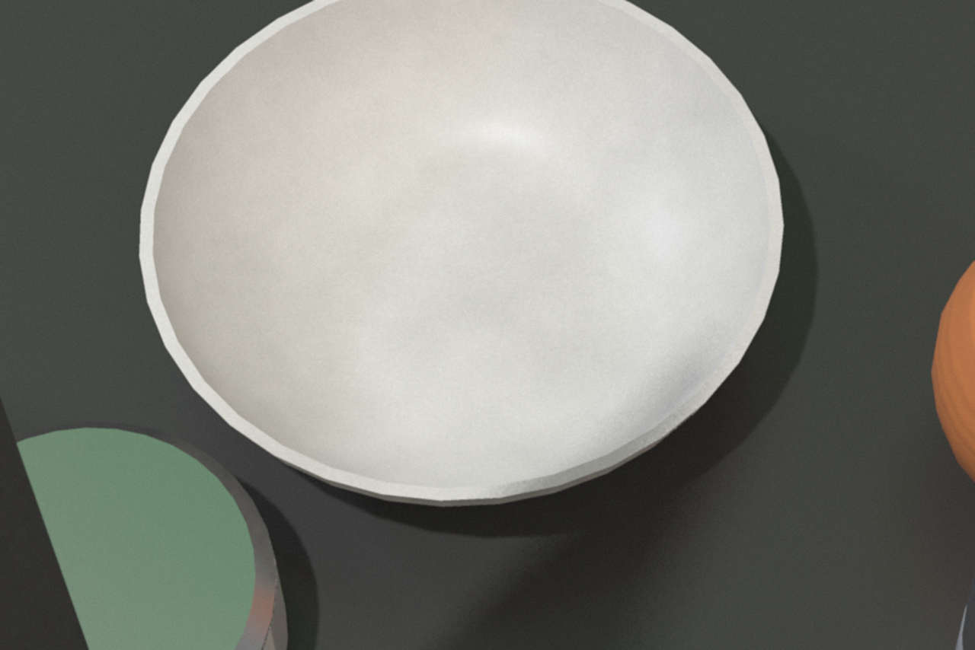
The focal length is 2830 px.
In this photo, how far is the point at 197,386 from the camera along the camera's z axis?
24.77 inches

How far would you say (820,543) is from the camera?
64.5cm

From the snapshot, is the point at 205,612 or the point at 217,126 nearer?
the point at 205,612

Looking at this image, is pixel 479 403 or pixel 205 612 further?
pixel 479 403

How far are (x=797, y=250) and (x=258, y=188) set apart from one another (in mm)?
132

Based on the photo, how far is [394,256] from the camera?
68.6cm

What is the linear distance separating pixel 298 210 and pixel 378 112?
3.3cm

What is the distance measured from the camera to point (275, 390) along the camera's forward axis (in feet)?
2.156

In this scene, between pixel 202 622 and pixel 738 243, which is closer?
pixel 202 622

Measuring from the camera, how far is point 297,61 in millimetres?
689

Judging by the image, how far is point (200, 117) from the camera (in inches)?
26.46

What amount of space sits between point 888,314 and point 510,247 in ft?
0.302

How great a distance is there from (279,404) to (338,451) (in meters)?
0.019

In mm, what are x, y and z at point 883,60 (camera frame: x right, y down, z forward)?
(100, -67, 718)

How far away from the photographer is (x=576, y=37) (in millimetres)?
691

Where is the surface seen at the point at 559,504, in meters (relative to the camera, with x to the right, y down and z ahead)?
(0.017, 0.041, 0.653)

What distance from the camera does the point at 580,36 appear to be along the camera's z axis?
691mm
